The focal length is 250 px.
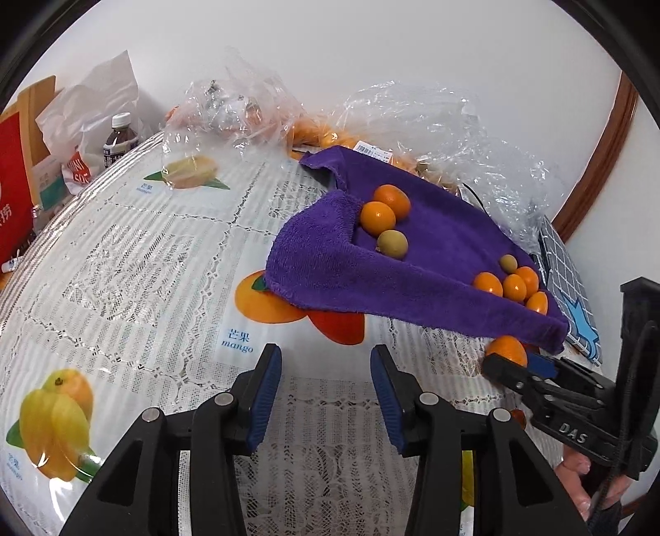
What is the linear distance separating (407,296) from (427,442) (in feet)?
0.373

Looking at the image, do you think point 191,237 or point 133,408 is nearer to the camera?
point 133,408

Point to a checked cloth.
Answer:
(567, 271)

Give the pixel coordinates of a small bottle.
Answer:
(119, 137)

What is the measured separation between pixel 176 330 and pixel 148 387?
0.114 ft

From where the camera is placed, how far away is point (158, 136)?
0.249 meters

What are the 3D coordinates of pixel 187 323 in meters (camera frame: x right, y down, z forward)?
(-0.074, 0.020, 0.120)

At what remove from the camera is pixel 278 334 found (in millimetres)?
135

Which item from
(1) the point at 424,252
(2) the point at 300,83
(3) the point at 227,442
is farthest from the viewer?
(2) the point at 300,83

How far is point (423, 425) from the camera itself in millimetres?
70

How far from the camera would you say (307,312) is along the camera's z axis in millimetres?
151

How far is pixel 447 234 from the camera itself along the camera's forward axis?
0.964 ft

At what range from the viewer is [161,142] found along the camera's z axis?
0.239m

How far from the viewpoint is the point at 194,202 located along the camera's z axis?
18.5 centimetres

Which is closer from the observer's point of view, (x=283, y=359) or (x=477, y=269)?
(x=283, y=359)

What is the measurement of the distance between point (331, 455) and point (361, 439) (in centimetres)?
1.8

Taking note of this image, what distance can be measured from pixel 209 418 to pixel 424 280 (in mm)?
145

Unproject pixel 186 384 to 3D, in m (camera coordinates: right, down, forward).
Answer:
(-0.066, 0.047, 0.101)

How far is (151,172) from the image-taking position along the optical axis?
19.1 centimetres
